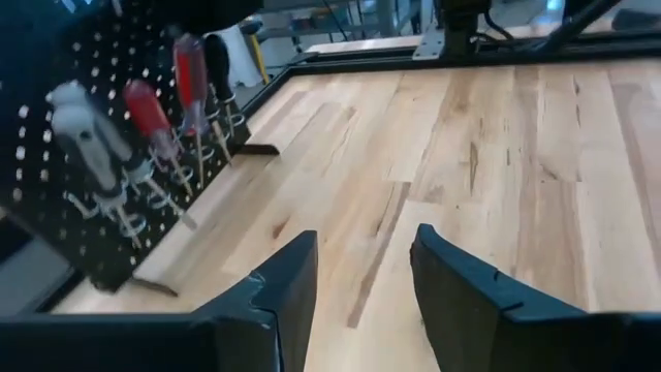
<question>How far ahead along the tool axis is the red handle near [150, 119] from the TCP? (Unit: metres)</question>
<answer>Roughly 0.214 metres.</answer>
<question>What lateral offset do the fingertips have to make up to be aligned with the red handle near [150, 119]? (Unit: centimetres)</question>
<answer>18.0 centimetres to the left.</answer>
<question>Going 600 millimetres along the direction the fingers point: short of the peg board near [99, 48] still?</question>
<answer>Nope.</answer>
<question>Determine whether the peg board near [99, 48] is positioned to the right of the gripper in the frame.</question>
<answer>Nope.</answer>
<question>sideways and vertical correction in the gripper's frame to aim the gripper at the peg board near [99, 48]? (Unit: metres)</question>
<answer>0.248 metres to the left, 0.076 metres up.</answer>
